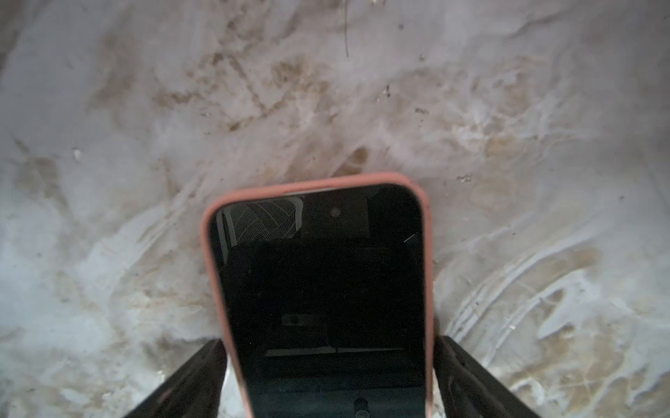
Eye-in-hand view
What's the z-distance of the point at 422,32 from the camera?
About 2.8 in from the camera.

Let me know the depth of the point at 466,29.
Depth: 2.8 in.

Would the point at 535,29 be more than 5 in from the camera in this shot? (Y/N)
N.

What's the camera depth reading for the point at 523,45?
I'd estimate 2.9 in.

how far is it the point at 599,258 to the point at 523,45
My estimate is 3.1 in.

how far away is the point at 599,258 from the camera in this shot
About 3.5 in from the camera.

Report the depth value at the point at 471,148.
I'd say 3.1 in.

